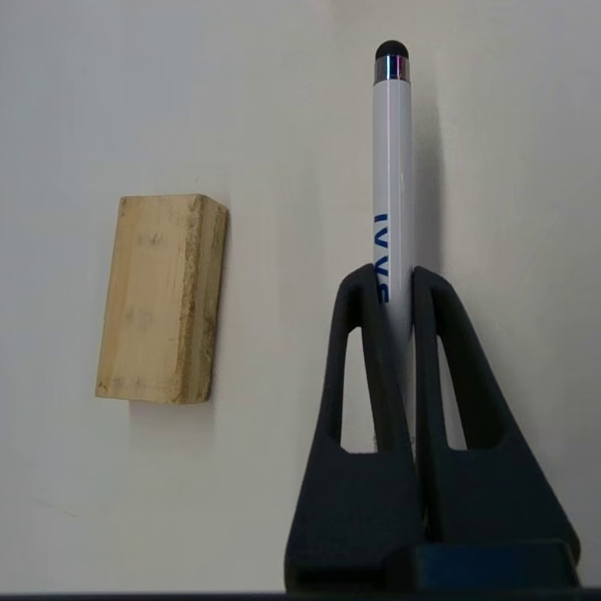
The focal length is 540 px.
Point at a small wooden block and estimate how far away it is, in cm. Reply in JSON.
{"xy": [162, 297], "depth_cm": 14.8}
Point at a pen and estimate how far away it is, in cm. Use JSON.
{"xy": [393, 166], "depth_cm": 11.8}
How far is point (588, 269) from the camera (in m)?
0.13
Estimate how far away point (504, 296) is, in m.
0.14
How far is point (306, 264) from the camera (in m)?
0.16
